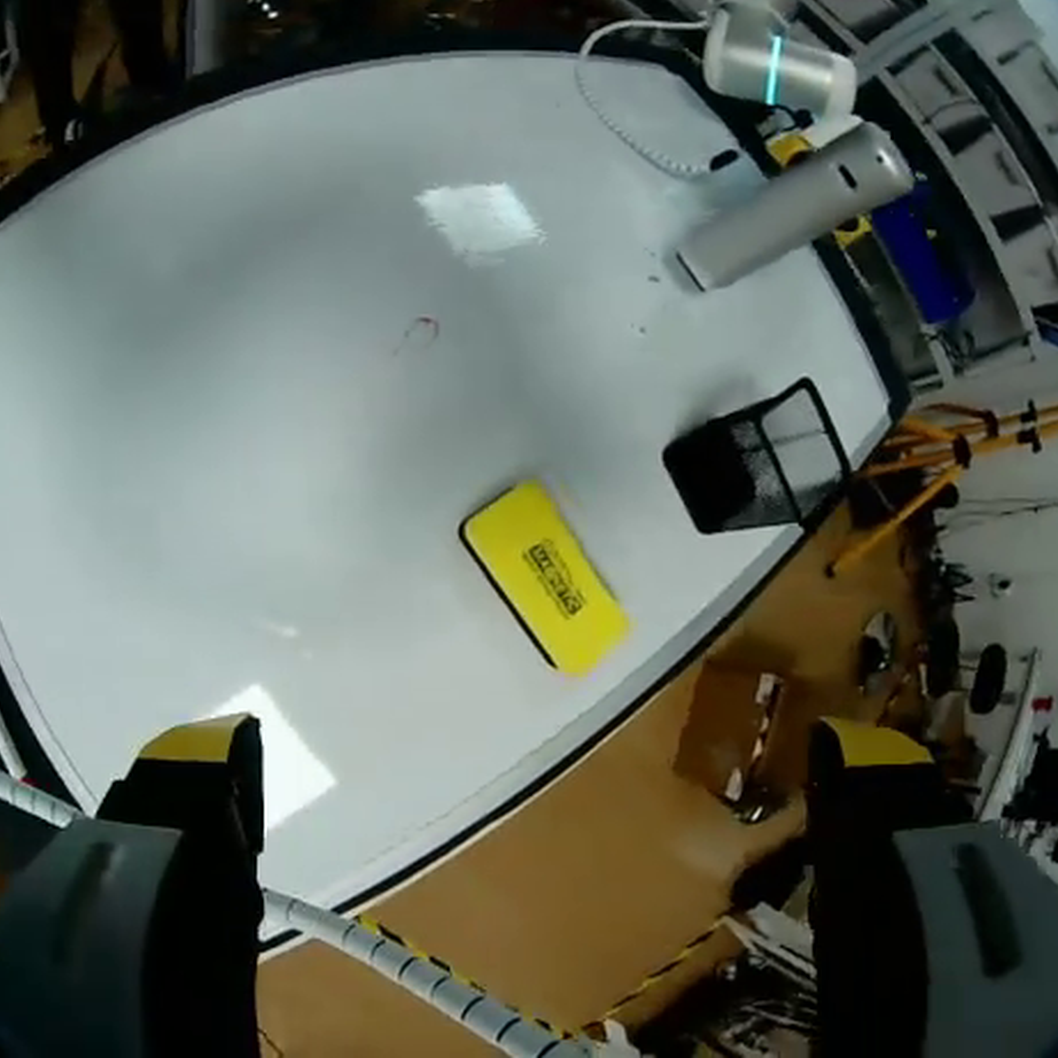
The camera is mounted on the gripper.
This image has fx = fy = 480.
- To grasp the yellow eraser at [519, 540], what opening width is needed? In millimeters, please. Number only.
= 51
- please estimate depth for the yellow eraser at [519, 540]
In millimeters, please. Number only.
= 265
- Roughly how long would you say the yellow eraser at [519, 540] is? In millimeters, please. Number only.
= 111
